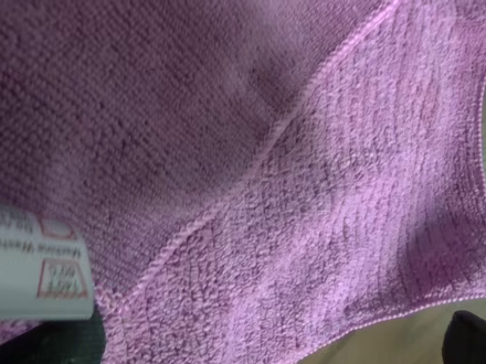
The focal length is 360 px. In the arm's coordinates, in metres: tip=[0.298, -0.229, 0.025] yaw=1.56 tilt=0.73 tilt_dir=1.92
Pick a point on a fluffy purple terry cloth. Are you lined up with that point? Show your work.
Fluffy purple terry cloth: pixel (242, 132)
Going straight down, the gripper lands at: (210, 287)
Offset right in the picture ≈ 0.014 m
Offset up in the picture ≈ 0.049 m
Picture right, in the arm's axes = (cos(yaw), sin(yaw)) = (cos(1.56), sin(1.56)) = (0.011, 1.000)
Picture up, in the arm's axes = (-sin(yaw), cos(yaw)) = (-1.000, 0.011)
Move = offset right * picture right + offset up * picture up = 0.014 * (0.011, 1.000) + 0.049 * (-1.000, 0.011) = (-0.049, 0.015) m
Target = tip + move = (0.298, -0.229) + (-0.049, 0.015) = (0.249, -0.214) m
Distance to move = sqrt((-0.049)^2 + 0.015^2) = 0.051 m
Lined up (within 0.02 m)? 0.051 >= 0.02, so no
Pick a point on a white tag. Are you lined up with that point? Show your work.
White tag: pixel (17, 274)
Going straight down, the gripper lands at: (210, 287)
Offset right in the picture ≈ -0.051 m
Offset up in the picture ≈ 0.028 m
Picture right, in the arm's axes = (cos(yaw), sin(yaw)) = (cos(1.56), sin(1.56)) = (0.011, 1.000)
Picture up, in the arm's axes = (-sin(yaw), cos(yaw)) = (-1.000, 0.011)
Move = offset right * picture right + offset up * picture up = -0.051 * (0.011, 1.000) + 0.028 * (-1.000, 0.011) = (-0.029, -0.051) m
Target = tip + move = (0.298, -0.229) + (-0.029, -0.051) = (0.269, -0.280) m
Distance to move = sqrt((-0.029)^2 + (-0.051)^2) = 0.059 m
Lined up (within 0.02 m)? 0.059 >= 0.02, so no
